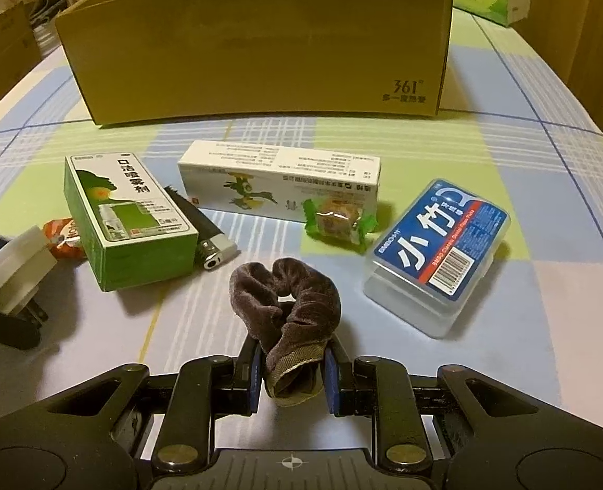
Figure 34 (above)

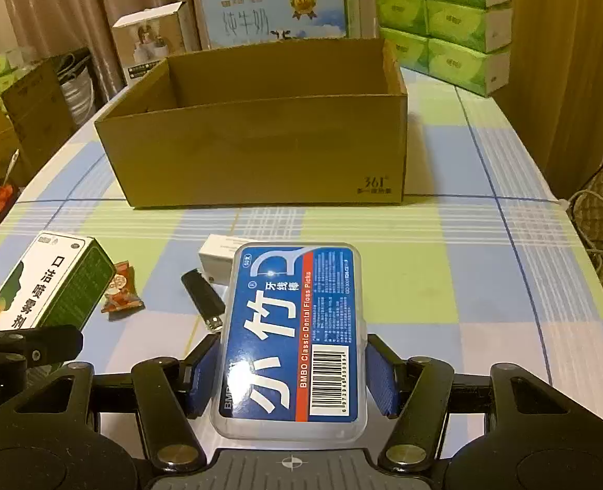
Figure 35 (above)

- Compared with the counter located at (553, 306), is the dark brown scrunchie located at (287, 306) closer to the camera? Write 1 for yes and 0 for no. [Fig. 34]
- 1
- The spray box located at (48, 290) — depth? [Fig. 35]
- Roughly 0.170 m
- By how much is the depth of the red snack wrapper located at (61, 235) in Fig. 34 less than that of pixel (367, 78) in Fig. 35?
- 0.288 m
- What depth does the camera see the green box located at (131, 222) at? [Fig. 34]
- Roughly 0.194 m
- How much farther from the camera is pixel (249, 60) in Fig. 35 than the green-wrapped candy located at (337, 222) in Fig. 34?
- 0.298 m
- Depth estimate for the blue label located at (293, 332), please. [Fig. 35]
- Roughly 0.126 m
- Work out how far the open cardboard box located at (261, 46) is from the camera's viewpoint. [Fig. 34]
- Roughly 0.276 m
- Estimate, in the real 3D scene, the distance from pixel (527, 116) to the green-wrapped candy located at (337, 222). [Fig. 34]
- Roughly 0.257 m
